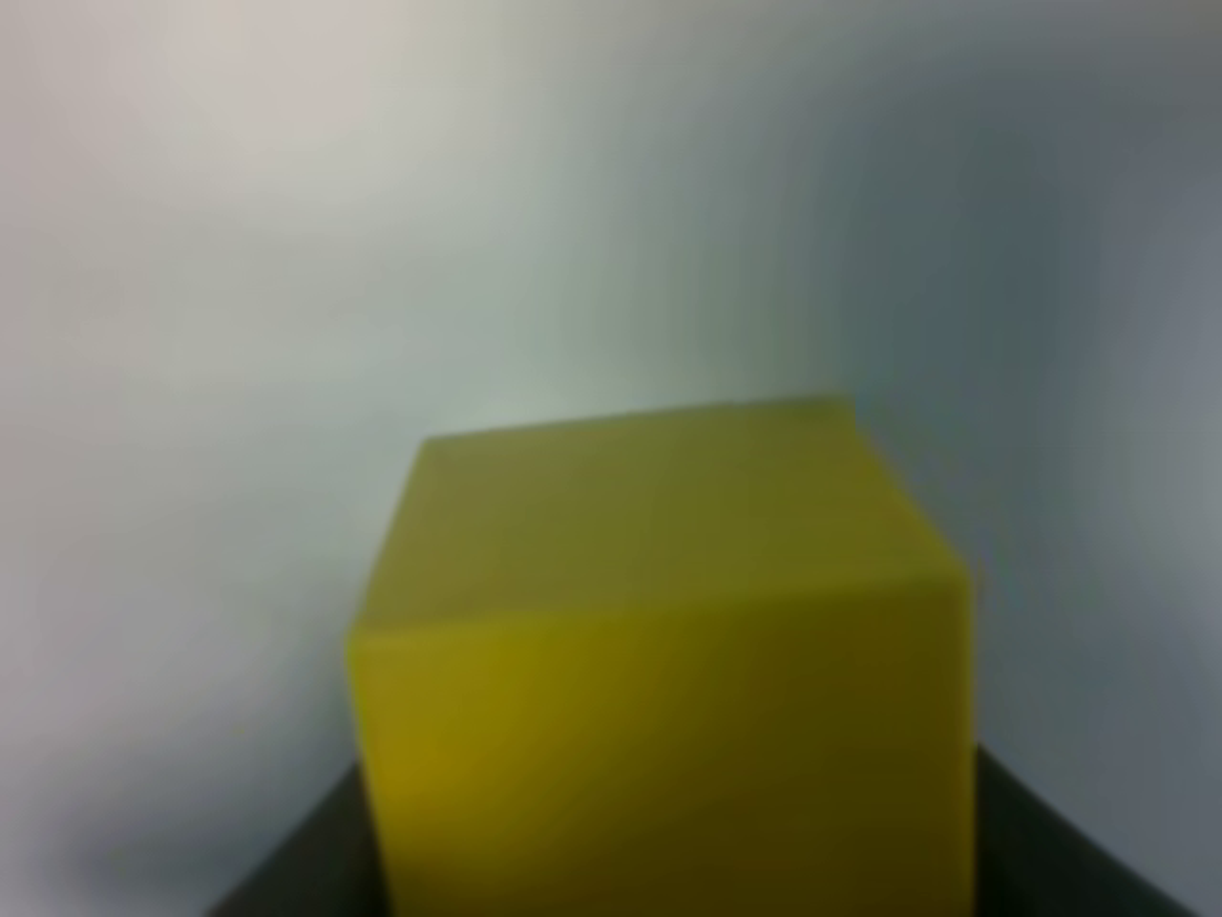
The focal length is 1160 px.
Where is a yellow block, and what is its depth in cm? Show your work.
Position in the image: (659, 648)
Opposite edges: (350, 658), (969, 658)
Apparent size = 969 - 350 = 619 px
Actual size ≈ 4.4 cm
Distance = focal length × actual size / apparent size = 1160 × 4.4 / 619 = 8.2 cm
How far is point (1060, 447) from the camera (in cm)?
11.7
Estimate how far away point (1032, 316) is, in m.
0.113
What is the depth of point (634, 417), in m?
0.114
